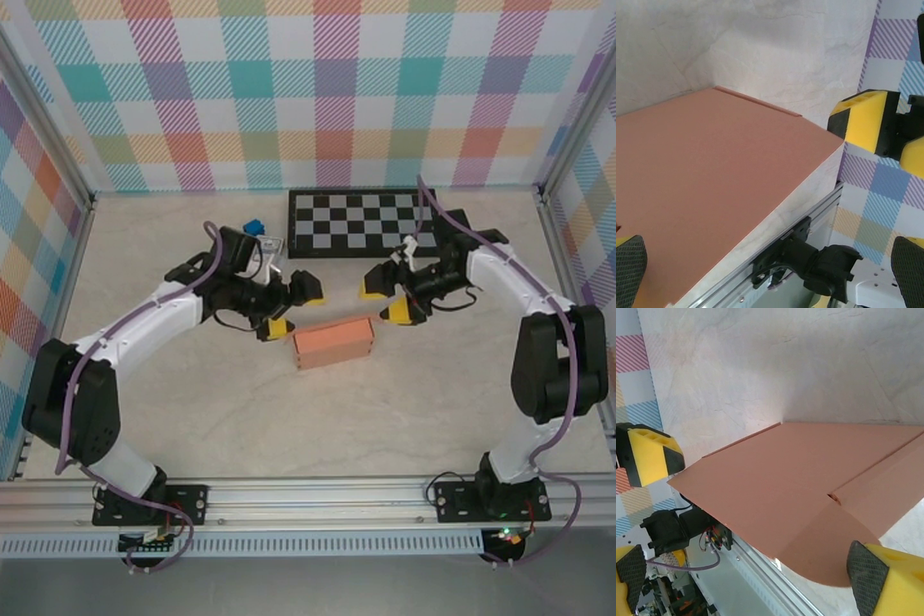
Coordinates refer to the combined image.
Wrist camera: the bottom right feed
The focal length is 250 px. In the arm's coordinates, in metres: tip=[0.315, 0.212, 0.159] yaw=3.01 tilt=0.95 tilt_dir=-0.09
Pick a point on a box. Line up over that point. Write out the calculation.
Box: at (816, 481)
Going straight down, the gripper lands at: (811, 520)
Error right in the image ~ -0.022 m
Error up in the image ~ -0.003 m
Image right, in the arm's axes = (cos(yaw), sin(yaw)) = (cos(3.01), sin(3.01)) = (-0.991, 0.131)
Image up, in the arm's axes = (-sin(yaw), cos(yaw)) = (-0.131, -0.991)
Move = error right * image right + error up * image up = -0.022 * (-0.991, 0.131) + (-0.003) * (-0.131, -0.991) = (0.022, 0.000) m
New position = tip + move = (0.315, 0.212) + (0.022, 0.000) = (0.337, 0.212) m
Length of the move = sqrt(0.022**2 + 0.000**2) = 0.022 m
Already lined up (within 0.02 m)? 0.022 >= 0.02, so no
